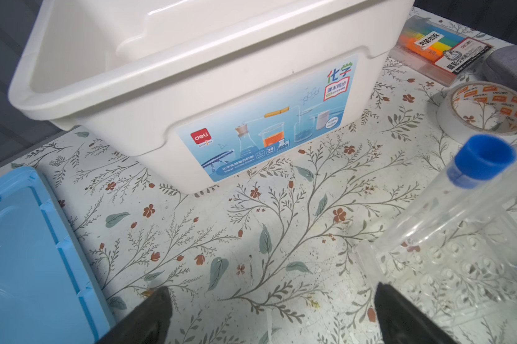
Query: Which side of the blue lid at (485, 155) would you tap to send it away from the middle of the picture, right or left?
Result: Left
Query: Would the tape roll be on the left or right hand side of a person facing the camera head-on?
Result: Left
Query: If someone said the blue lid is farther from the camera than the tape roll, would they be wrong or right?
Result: Wrong
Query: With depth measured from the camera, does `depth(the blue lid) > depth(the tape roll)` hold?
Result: No
